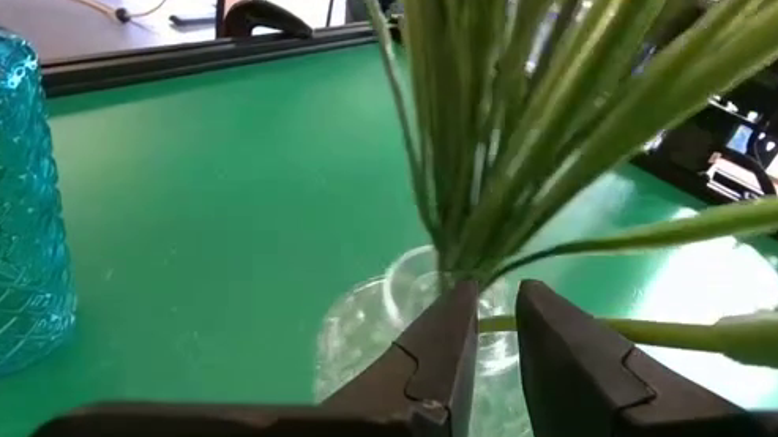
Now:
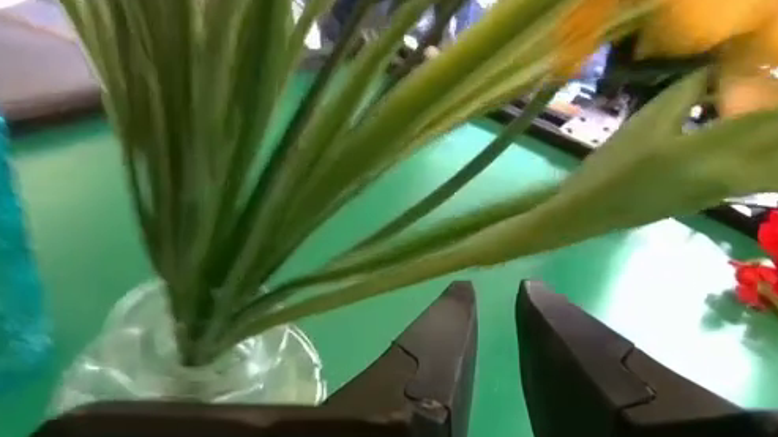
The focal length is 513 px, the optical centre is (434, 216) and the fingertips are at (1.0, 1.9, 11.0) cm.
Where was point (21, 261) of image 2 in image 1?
[51, 230]
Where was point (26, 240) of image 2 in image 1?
[57, 208]
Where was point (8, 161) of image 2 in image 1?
[45, 121]
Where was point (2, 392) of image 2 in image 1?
[24, 371]
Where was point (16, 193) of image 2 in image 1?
[50, 156]
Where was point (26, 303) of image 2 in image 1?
[53, 278]
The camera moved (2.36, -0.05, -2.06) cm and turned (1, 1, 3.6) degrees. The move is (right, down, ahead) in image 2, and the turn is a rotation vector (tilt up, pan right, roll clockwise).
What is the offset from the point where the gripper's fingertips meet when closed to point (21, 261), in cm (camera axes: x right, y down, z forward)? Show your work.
Same point in image 1: (51, 230)
Lens distortion: small, but the shift is too small to rely on once the turn is undone
Estimated depth ≈ 20.0 cm
Right of the camera ≈ -16.3 cm
Down from the camera ≈ 1.8 cm
From the fingertips = (right, down, depth) - fingertips = (-16.3, 1.8, 20.0) - (1.0, 1.9, 11.0) = (-17.3, -0.1, 9.0) cm
Between the fingers? no
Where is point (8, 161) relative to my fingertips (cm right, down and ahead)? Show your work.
Same point in image 1: (45, 121)
Lens distortion: small
Corrected for the turn = (45, 121) rotated by (-1, -1, -3.6) degrees = (27, 154)
Parallax in x = 27 - 8 = 19 px
Pixels from centre = 27 - 434 = -407 px
Depth = (focal length * move right - pixels from centre * move ahead) / parallax = (513 * 2.36 - (-407) * (-2.06)) / 19 = (1210.68 - 838.42) / 19 = 372.26 / 19 = 19.6 cm
Right of the camera ≈ -16.5 cm
Down from the camera ≈ -2.1 cm
From the fingertips = (right, down, depth) - fingertips = (-16.5, -2.1, 19.6) - (1.0, 1.9, 11.0) = (-17.5, -4.0, 8.6) cm
Between the fingers? no
